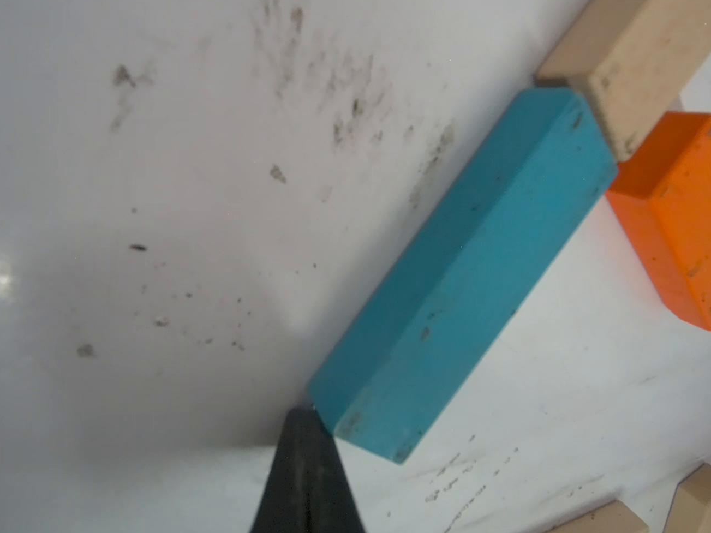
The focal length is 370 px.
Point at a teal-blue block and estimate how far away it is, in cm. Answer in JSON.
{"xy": [538, 174], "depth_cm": 8.1}
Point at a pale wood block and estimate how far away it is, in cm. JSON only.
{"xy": [705, 493], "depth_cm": 21.6}
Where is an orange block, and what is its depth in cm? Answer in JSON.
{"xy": [673, 197], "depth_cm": 10.6}
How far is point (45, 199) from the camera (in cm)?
6.1
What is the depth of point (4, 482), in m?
0.073
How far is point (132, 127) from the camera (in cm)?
6.3
